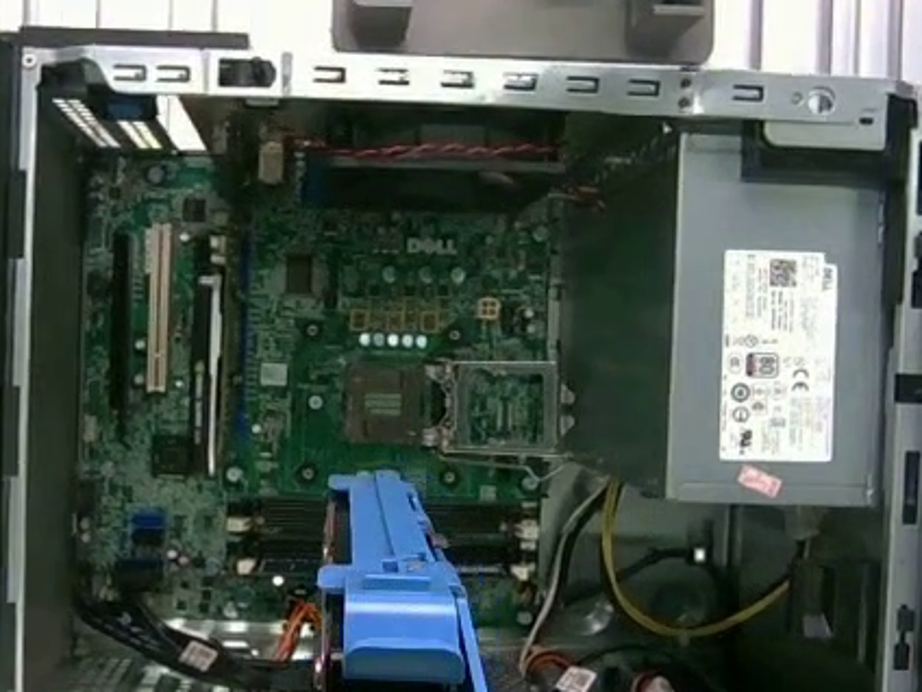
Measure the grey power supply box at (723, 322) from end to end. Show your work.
True span ≈ 13.5 cm
Edge pixels: (719, 500), (729, 133)
Span in the image = √((729 − 719)² + (500 − 133)²) = 367 px
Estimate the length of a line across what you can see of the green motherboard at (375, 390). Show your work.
True span ≈ 24.6 cm
Edge pixels: (83, 385), (560, 394)
Span in the image = √((560 − 83)² + (394 − 385)²) = 477 px
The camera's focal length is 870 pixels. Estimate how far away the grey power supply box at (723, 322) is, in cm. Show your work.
Distance = focal length × true span / span in the image = 870 × 13.5 / 367 = 32.0 cm
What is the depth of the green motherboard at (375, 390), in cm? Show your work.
Distance = focal length × true span / span in the image = 870 × 24.6 / 477 = 44.9 cm
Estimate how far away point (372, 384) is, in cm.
45.3
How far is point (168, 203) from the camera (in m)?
0.45
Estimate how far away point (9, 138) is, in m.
0.30
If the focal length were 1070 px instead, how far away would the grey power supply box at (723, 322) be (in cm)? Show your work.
Distance = focal length × true span / span in the image = 1070 × 13.5 / 367 = 39.4 cm
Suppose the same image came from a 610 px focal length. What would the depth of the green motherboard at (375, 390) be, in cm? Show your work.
Distance = focal length × true span / span in the image = 610 × 24.6 / 477 = 31.5 cm
